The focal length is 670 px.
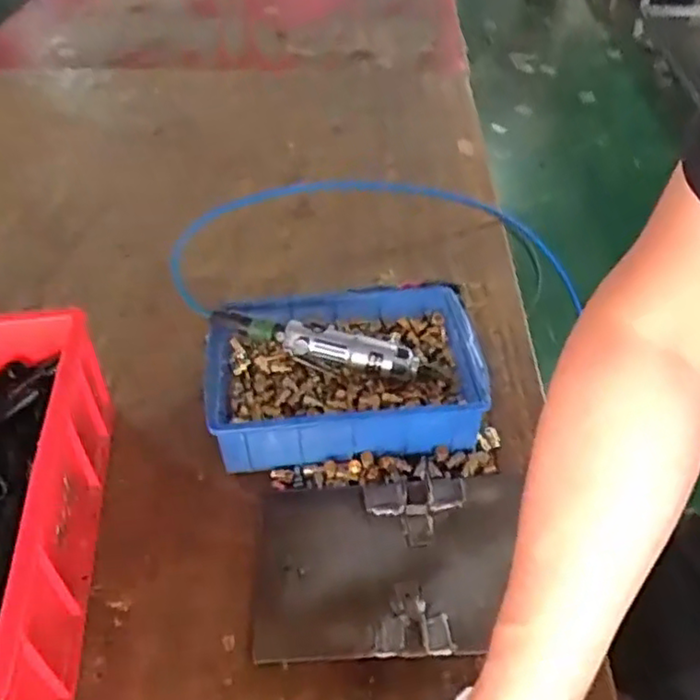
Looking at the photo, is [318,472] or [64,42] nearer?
[318,472]

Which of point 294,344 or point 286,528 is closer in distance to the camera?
point 286,528

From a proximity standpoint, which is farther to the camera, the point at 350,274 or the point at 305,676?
the point at 350,274

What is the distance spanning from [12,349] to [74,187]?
745 mm

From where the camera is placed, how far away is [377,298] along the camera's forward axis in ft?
2.624

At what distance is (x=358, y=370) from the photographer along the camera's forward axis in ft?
2.504

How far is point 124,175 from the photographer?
1.313m

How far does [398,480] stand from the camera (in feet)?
2.307

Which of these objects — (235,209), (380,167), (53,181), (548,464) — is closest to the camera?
(548,464)

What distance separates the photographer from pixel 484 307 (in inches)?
36.53

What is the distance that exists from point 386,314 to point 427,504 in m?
0.251

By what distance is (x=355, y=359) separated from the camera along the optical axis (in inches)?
29.09

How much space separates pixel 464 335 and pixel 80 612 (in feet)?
1.597

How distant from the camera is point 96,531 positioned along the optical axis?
2.210 ft

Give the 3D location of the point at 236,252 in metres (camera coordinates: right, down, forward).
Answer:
(-0.164, -0.140, 0.960)

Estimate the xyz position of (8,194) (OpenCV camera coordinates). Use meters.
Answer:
(-0.688, -0.313, 1.344)

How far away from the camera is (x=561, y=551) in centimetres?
37.4

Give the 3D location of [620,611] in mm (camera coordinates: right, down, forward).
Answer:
(153, 148, 378)

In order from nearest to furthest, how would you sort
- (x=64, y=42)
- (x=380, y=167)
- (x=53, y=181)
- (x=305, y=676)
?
(x=305, y=676) → (x=380, y=167) → (x=53, y=181) → (x=64, y=42)

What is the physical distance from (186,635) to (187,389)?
31.4cm

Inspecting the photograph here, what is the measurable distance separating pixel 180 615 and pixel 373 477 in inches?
9.14

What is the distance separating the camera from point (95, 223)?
4.585 ft

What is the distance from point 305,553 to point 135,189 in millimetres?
957
